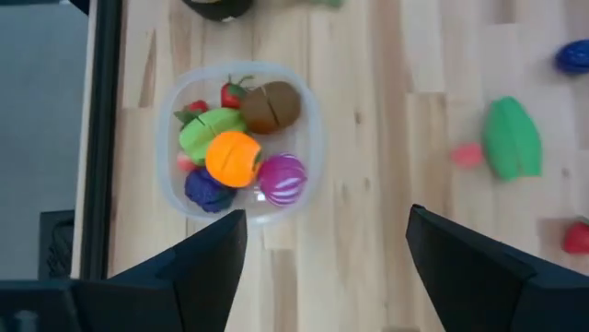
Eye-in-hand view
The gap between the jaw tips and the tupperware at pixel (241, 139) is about 0.187 m.
